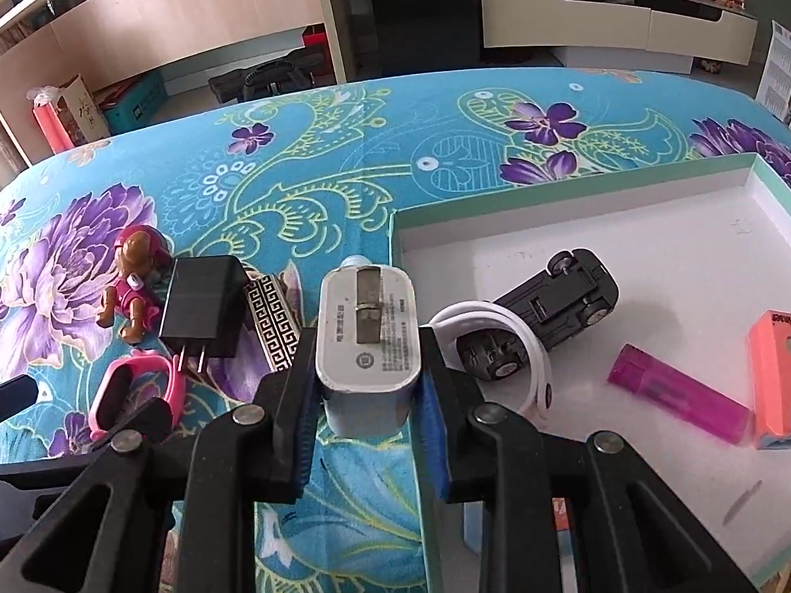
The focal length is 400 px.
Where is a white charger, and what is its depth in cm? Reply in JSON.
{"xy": [370, 360], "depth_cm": 9.9}
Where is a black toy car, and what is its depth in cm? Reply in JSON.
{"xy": [565, 299], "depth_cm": 15.0}
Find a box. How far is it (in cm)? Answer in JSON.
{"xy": [130, 104], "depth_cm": 135.2}
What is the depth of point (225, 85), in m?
1.197
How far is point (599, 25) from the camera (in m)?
1.038
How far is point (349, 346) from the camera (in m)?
0.102
